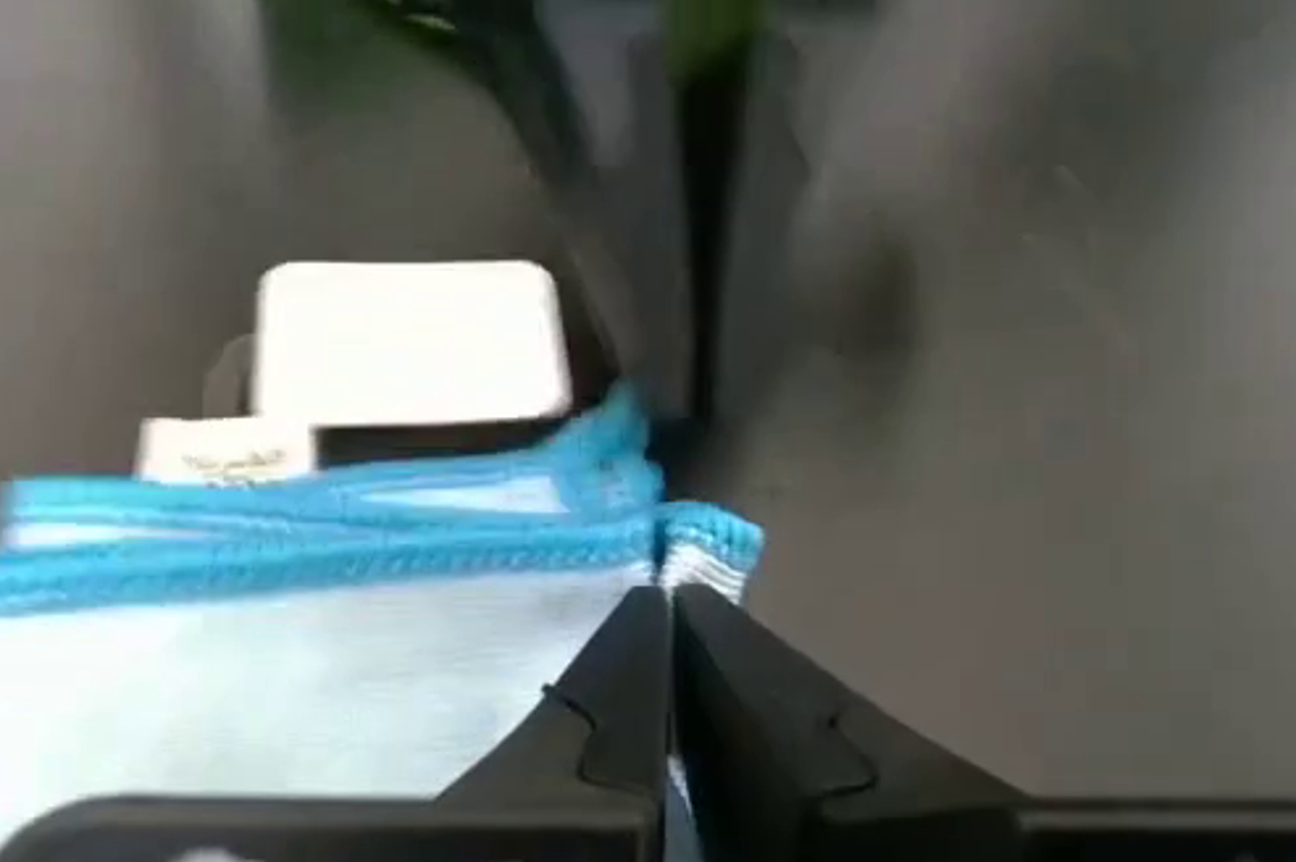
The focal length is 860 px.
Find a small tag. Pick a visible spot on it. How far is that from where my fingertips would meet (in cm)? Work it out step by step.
Where the fingertips would meet: at (669, 622), depth: about 10.9 cm
Small tag: at (227, 453), depth: about 13.8 cm
Forward = object depth - fingertip depth = 13.8 - 10.9 = 2.9 cm
Right of the fingertips: about -6.9 cm
Down from the fingertips: about -2.2 cm
Straight-line distance = sqrt(forward^2 + right^2 + down^2) = sqrt(2.9^2 + (-6.9)^2 + (-2.2)^2) = 7.8 cm
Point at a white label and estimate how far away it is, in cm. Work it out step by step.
Position in the image: (398, 342)
Edges: (255, 346), (560, 342)
Apparent span = sqrt((560 - 255)^2 + (346 - 342)^2) = 305 px
Physical span: about 5.5 cm
Depth = focal length * physical span / apparent span = 860 * 5.5 / 305 = 15.5 cm
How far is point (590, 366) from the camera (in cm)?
15.7
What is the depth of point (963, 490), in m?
0.149
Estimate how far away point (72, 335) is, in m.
0.154
